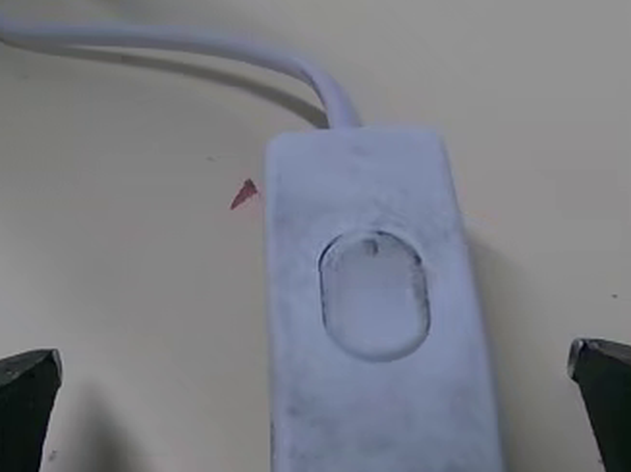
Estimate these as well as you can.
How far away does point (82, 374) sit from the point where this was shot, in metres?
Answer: Looks like 0.116 m.
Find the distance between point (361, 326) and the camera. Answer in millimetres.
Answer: Roughly 94 mm.
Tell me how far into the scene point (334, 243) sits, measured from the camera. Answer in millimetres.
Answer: The depth is 101 mm.
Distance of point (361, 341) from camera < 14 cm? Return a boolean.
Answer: true
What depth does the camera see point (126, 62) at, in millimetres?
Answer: Close to 165 mm.
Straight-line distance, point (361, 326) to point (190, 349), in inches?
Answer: They're about 1.4 in apart.
